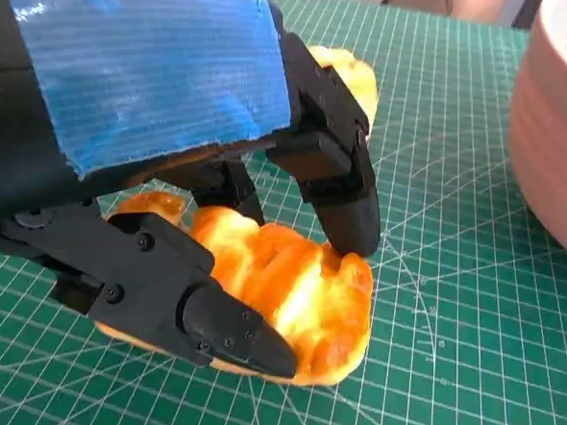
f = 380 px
Check which of point (387, 138) and point (465, 424) is farther from the camera. My answer is point (387, 138).
Check which of the bread at (282, 300) and point (468, 403) is farther from the camera. My answer is point (468, 403).
Check which of point (23, 262) and point (113, 402) is farther from the camera. My answer is point (23, 262).
Check which of point (306, 286) and point (416, 181) is farther from the camera. My answer is point (416, 181).
